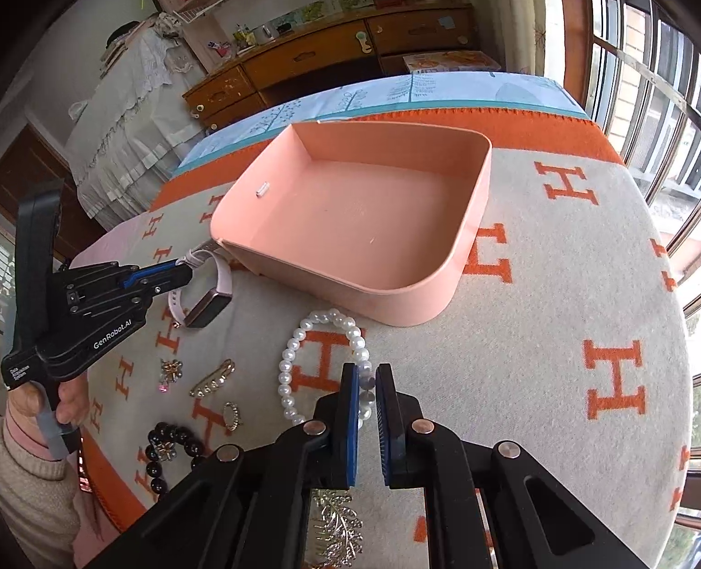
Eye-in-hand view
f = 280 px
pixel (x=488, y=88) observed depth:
25.5 cm.
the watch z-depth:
19.9 cm.
